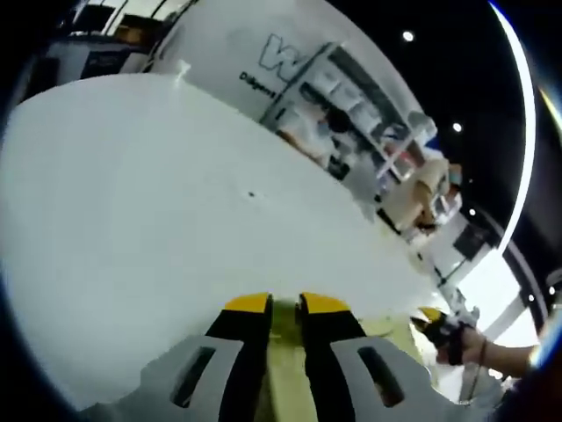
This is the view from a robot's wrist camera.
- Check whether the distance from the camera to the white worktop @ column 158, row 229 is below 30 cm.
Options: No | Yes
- Yes
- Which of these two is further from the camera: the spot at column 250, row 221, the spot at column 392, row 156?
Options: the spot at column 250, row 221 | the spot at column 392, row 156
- the spot at column 392, row 156
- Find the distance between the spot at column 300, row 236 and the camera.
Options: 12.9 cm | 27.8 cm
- 27.8 cm
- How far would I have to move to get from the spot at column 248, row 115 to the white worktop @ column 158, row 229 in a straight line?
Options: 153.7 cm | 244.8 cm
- 244.8 cm
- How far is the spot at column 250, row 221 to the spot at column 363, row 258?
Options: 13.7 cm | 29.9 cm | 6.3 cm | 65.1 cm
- 29.9 cm
